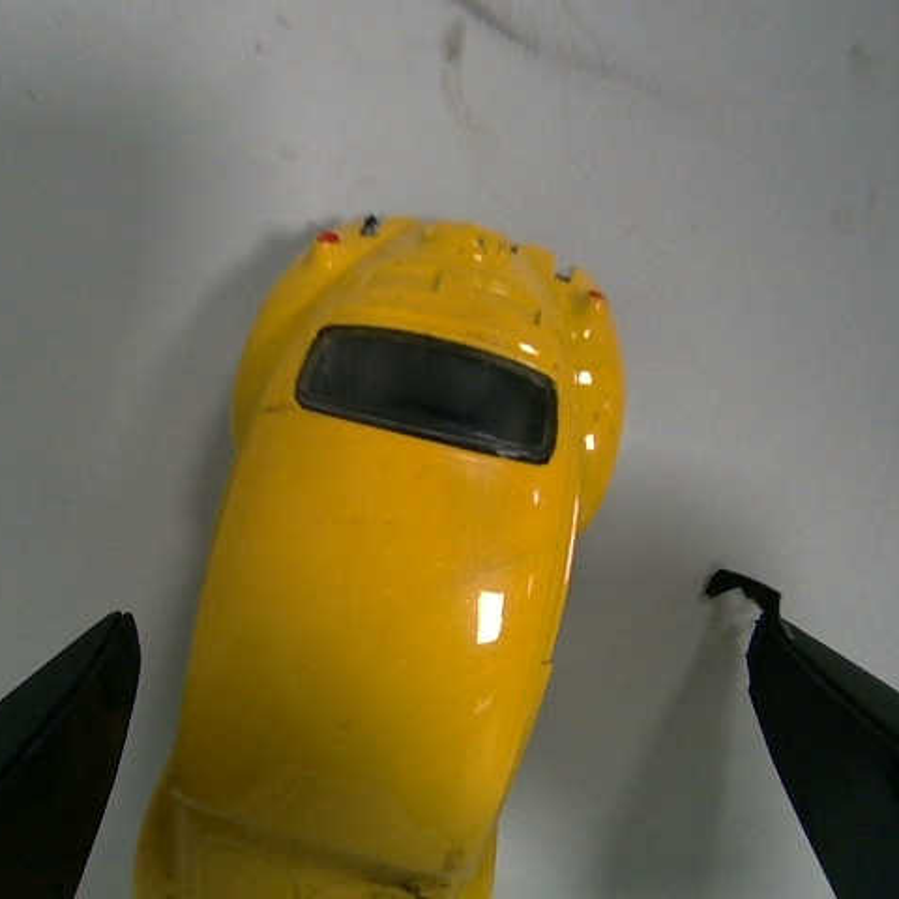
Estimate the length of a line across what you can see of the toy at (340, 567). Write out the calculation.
True span: about 3.7 cm
Opposite edges: (213, 541), (563, 615)
Apparent span = sqrt((563 - 213)^2 + (615 - 541)^2) = 358 px
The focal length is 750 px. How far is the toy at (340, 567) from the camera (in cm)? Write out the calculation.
Depth = focal length * true span / apparent span = 750 * 3.7 / 358 = 7.8 cm
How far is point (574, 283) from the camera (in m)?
0.103
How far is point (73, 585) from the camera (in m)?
0.115
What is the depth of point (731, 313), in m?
0.106
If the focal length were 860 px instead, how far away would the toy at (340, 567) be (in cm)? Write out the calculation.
Depth = focal length * true span / apparent span = 860 * 3.7 / 358 = 8.9 cm
